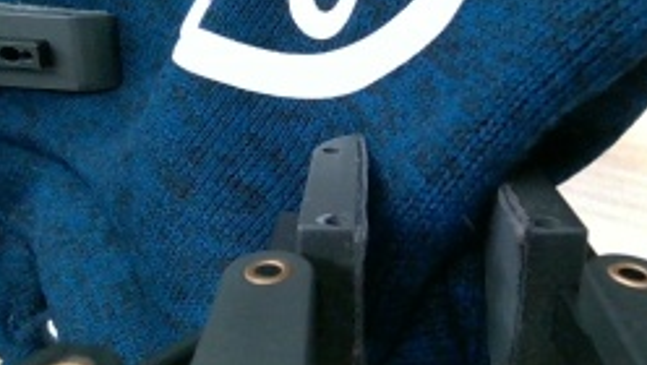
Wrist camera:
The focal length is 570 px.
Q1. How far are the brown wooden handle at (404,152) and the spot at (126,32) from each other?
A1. No brown wooden handle in view

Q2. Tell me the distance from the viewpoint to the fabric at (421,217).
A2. 8.7 cm

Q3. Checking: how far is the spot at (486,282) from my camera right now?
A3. 9.0 cm

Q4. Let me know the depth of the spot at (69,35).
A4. 17.2 cm

